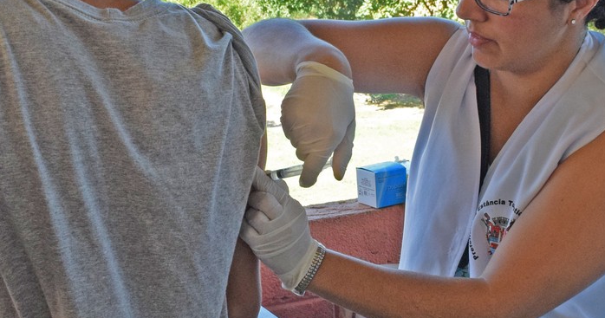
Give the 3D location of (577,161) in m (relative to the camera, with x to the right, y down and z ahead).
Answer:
(0.52, 0.00, 1.52)

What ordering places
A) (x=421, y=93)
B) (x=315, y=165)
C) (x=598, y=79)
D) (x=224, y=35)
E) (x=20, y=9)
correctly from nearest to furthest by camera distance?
(x=20, y=9), (x=224, y=35), (x=315, y=165), (x=598, y=79), (x=421, y=93)

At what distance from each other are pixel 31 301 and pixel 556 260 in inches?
36.8

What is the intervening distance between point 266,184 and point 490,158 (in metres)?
0.71

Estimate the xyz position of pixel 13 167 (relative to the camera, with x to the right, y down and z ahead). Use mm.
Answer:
(-332, 10, 859)

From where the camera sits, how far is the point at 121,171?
94 cm

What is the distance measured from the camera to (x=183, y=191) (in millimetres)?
997

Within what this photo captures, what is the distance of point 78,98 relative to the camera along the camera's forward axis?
0.90m

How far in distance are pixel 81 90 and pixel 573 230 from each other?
3.12 ft

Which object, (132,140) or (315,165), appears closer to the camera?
(132,140)

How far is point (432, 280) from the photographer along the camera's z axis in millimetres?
1455

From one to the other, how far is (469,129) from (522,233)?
0.35 metres

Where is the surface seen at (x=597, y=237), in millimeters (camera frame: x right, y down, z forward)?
(529, 141, 1450)

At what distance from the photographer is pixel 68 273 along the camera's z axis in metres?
0.89

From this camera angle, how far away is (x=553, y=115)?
1.61 meters

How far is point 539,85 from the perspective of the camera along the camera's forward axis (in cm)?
172

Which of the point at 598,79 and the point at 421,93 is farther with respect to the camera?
the point at 421,93

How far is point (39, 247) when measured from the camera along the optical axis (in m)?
0.89

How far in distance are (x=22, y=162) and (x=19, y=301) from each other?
0.59 feet

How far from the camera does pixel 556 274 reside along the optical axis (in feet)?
4.70

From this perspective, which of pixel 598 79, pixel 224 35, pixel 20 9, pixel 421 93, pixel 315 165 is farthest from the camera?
pixel 421 93

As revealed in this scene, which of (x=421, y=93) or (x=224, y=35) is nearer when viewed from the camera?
(x=224, y=35)

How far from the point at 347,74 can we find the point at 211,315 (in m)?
0.61
